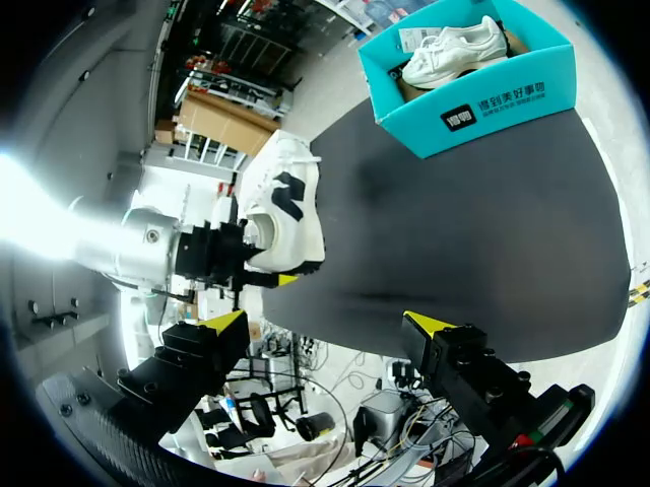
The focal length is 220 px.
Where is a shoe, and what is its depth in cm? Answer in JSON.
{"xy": [282, 227], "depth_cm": 33.9}
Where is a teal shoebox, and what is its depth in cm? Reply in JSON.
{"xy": [474, 98], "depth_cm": 21.3}
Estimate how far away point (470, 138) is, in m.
0.31
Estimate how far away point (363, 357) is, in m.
1.36
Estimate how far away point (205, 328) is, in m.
0.07
